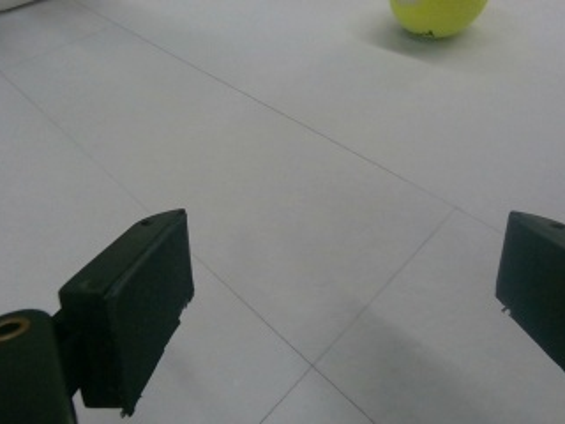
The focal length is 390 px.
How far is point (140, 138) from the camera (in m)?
0.214
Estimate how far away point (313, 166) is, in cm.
19.2
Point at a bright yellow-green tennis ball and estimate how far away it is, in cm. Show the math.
Position in the image: (435, 18)
Edges: (398, 19), (474, 19)
Size in pixels = 474 - 398 = 76 px
Real size ≈ 4.7 cm
Distance from the camera = focal length * real size / size in pixels = 390 * 4.7 / 76 = 24.1 cm
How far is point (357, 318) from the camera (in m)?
0.139
